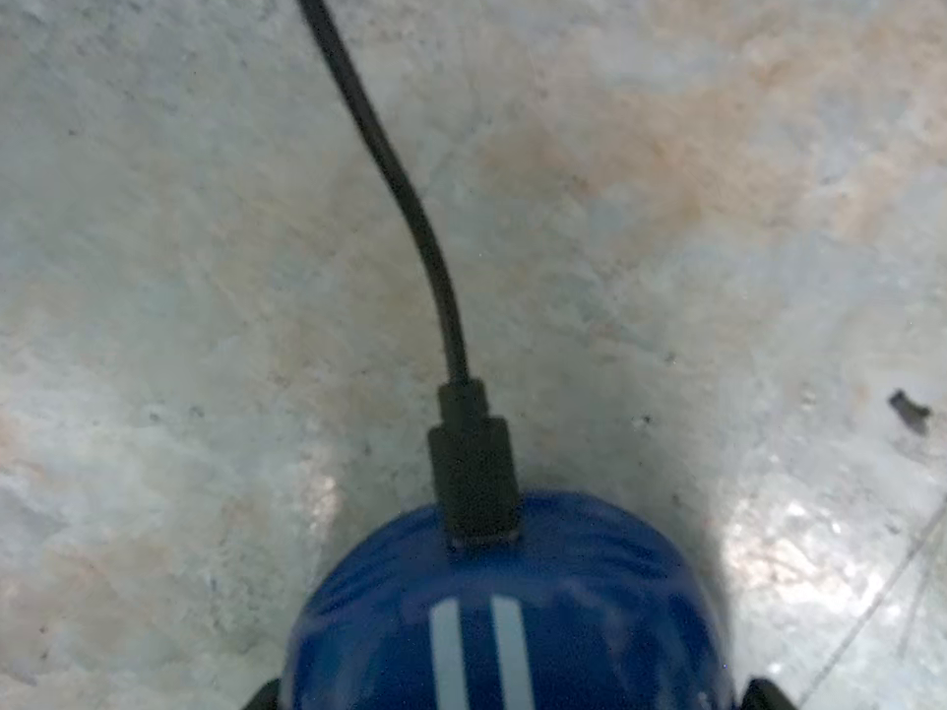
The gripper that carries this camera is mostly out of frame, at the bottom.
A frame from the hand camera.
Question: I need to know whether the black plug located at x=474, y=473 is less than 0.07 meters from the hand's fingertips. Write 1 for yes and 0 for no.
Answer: 1

